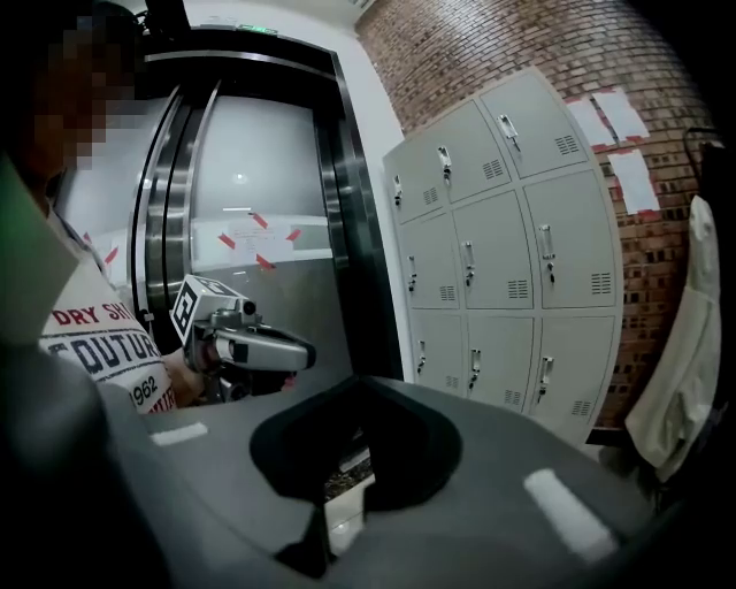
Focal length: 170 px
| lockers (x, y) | [512, 252] |
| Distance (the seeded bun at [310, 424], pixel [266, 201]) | No seeded bun in view. |
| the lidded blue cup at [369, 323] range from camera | Not in this picture. |
